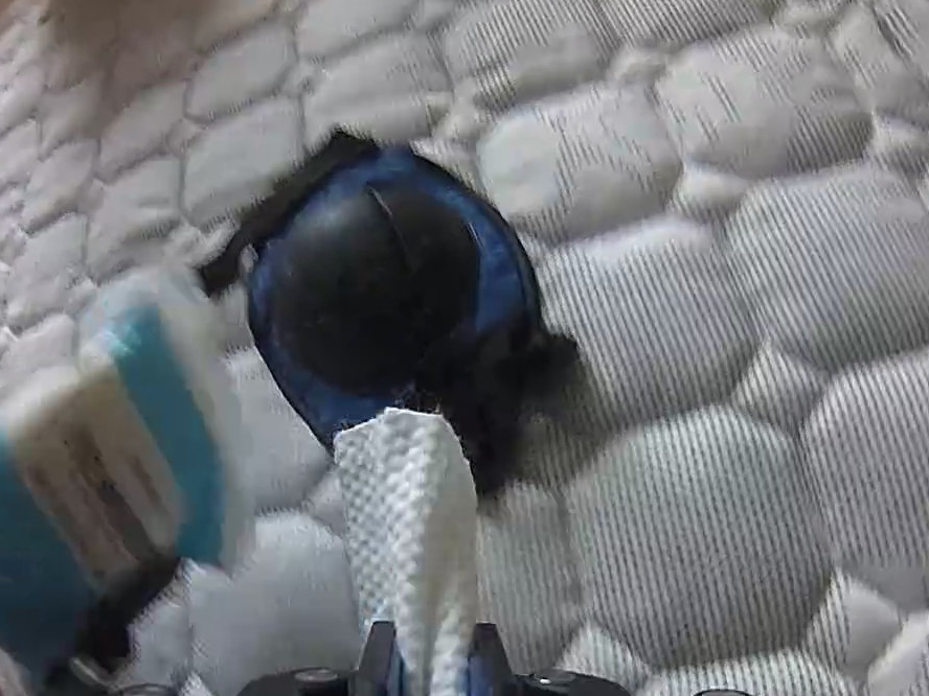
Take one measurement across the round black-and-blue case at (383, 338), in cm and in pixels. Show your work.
Real span ≈ 9.8 cm
Edge pixels: (299, 415), (510, 225)
Span in the image = √((510 − 299)² + (415 − 225)²) = 284 px
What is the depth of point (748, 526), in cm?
19.7
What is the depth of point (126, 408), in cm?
17.6
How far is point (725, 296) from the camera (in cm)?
21.8
